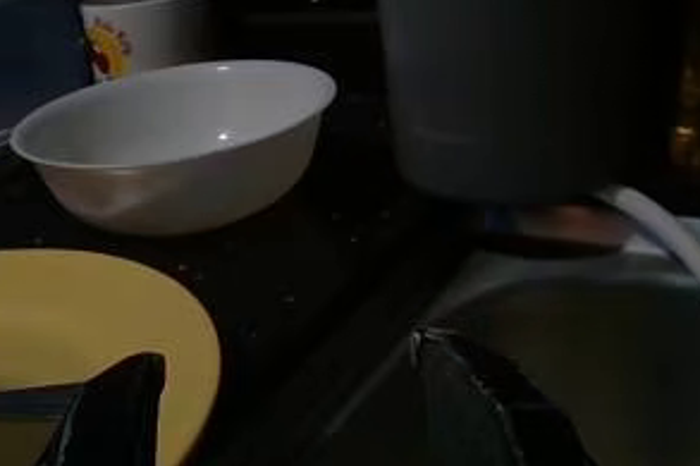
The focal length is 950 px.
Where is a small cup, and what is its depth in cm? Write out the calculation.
Pixel: (146, 25)
Opposite edges: (89, 37), (208, 13)
Span in pixels = √((208 − 89)² + (37 − 13)²) = 121 px
True span ≈ 7.4 cm
Distance = focal length × true span ÷ span in pixels = 950 × 7.4 ÷ 121 = 58.1 cm
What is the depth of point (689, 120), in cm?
41.5
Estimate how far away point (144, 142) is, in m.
0.51
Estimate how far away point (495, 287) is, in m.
0.42
